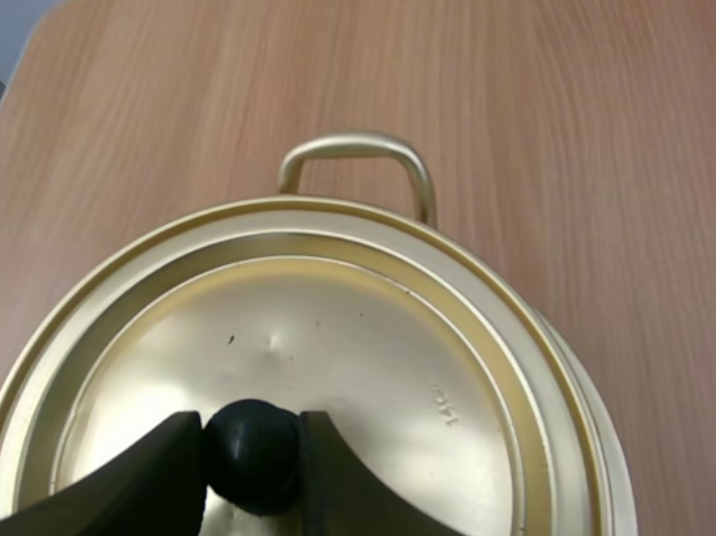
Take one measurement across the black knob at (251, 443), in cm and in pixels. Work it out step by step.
Actual size: about 2.7 cm
Opposite edges: (251, 399), (251, 513)
Size in the image = 513 - 399 = 114 px
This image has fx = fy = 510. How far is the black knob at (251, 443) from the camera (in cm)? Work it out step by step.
Distance from the camera = focal length * actual size / size in the image = 510 * 2.7 / 114 = 12.1 cm
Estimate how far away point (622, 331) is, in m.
0.215
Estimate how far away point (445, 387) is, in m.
0.143
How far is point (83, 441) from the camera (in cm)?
15.3
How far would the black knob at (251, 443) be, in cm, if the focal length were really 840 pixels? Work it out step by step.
Distance from the camera = focal length * actual size / size in the image = 840 * 2.7 / 114 = 19.9 cm
